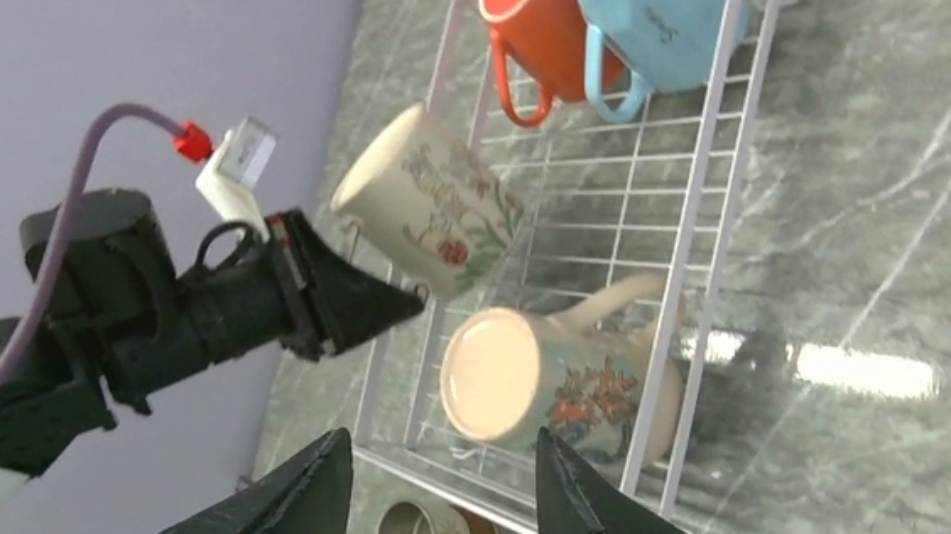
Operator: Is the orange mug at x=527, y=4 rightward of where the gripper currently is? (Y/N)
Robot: Y
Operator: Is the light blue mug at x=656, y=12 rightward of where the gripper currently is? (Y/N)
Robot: Y
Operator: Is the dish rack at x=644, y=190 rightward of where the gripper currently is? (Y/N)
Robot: Y
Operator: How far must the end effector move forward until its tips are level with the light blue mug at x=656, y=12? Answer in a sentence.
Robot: The light blue mug at x=656, y=12 is 33.6 centimetres ahead.
